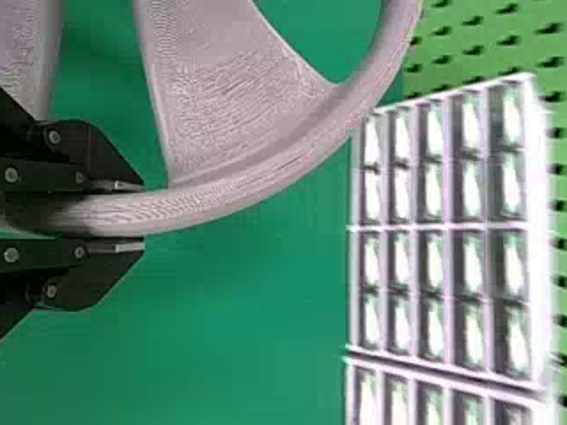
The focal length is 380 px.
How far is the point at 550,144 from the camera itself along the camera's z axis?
49.5 centimetres

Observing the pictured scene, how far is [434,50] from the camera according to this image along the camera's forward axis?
0.620 m

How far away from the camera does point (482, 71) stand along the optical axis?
565mm

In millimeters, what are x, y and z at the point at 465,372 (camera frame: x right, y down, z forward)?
(198, 175, 405)

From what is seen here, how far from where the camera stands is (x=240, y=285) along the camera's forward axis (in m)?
0.381

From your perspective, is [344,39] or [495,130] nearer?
[495,130]

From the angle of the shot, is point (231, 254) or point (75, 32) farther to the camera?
point (231, 254)

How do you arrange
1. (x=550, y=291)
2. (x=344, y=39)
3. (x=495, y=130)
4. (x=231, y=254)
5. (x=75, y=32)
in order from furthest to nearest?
1. (x=344, y=39)
2. (x=550, y=291)
3. (x=495, y=130)
4. (x=231, y=254)
5. (x=75, y=32)

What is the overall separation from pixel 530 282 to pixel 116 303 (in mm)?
381

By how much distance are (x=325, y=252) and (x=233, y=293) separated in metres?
0.152

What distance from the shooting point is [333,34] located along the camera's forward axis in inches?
20.35

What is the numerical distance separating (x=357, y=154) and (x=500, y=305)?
255 mm

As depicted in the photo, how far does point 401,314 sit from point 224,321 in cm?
22.2

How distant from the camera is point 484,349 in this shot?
0.393 metres

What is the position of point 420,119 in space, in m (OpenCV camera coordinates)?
(0.170, -0.115, 0.468)

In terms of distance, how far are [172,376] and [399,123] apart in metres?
0.387

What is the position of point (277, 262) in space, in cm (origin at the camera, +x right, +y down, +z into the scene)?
(-0.6, 5.5, 42.0)

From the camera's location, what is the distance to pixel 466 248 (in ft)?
1.365

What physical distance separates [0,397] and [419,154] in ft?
1.467

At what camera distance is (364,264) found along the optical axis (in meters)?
0.502

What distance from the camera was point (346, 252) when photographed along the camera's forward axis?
0.516m

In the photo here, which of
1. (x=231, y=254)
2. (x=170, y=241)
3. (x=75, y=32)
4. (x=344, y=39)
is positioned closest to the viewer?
(x=75, y=32)

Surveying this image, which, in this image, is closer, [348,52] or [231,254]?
[231,254]
